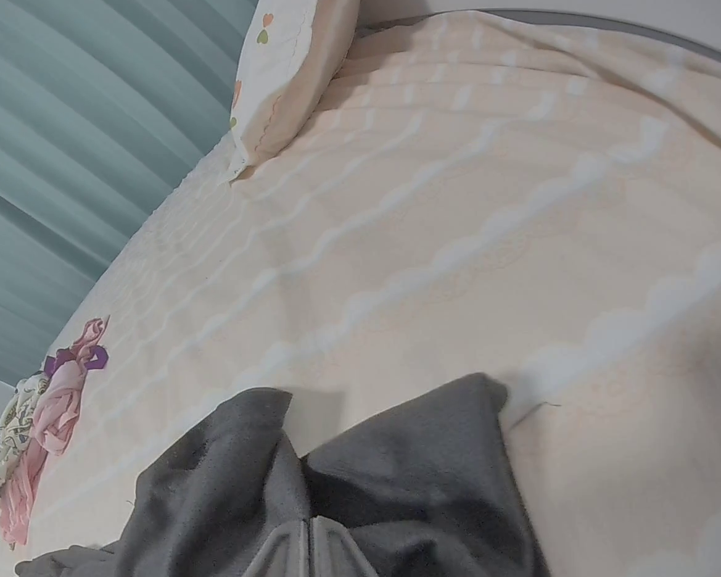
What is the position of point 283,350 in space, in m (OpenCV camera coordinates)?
(-0.044, 0.035, 0.179)

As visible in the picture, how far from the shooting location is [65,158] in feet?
3.408

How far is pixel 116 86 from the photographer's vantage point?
986mm

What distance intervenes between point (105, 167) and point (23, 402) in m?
1.204

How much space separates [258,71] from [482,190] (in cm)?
37.9

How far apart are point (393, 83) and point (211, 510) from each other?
1.401ft

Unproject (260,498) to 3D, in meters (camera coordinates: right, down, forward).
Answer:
(-0.035, 0.076, 0.096)

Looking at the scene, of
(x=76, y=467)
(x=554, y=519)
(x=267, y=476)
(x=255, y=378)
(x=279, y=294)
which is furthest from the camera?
(x=76, y=467)

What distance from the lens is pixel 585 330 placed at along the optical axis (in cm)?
10.9

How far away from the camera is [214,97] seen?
3.852 ft

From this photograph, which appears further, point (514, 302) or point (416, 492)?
point (514, 302)

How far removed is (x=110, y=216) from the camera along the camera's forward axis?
127.0cm

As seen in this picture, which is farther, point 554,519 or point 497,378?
point 497,378

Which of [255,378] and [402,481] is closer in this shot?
[402,481]

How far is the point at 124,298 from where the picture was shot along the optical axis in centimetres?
53.2

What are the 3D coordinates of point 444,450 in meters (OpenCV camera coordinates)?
(0.026, 0.046, 0.086)

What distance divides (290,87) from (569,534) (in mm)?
470

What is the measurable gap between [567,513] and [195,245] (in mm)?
446

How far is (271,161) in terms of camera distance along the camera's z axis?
1.334ft

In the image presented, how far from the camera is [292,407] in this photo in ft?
0.492

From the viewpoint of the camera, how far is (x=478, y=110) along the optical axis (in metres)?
0.233

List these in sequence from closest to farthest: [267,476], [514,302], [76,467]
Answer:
[267,476], [514,302], [76,467]

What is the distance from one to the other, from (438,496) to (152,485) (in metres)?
0.128
